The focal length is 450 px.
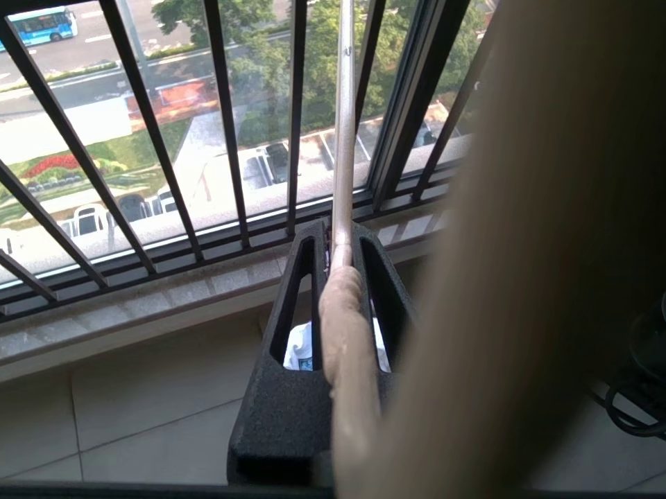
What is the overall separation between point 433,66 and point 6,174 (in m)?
0.71

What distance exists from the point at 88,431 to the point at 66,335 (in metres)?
0.30

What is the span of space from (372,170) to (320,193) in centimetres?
14.7

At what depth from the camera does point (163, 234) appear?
925mm

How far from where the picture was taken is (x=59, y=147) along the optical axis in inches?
24.67

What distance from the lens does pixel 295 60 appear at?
0.64 metres

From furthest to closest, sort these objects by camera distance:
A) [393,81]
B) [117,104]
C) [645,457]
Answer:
[645,457] → [393,81] → [117,104]

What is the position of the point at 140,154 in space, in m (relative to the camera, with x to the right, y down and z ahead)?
(-0.300, -0.149, 0.692)

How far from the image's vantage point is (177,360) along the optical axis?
3.769ft

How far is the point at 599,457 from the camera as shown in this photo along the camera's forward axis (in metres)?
1.31

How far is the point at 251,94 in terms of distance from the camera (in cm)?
67.6

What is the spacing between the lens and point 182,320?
1.05m

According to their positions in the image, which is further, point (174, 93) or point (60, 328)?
point (60, 328)

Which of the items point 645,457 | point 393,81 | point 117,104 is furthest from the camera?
point 645,457

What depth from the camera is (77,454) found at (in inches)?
41.23

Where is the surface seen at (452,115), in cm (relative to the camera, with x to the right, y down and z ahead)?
(24.8, -27.8, 96.5)

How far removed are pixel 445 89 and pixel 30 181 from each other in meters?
0.76

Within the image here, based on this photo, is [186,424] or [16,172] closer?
[16,172]

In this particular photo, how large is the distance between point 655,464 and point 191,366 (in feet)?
4.31

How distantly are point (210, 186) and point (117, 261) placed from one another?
29.5 centimetres

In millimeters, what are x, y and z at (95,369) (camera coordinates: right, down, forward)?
(-605, 306, 1109)

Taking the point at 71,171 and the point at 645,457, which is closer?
the point at 71,171

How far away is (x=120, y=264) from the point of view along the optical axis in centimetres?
94.4
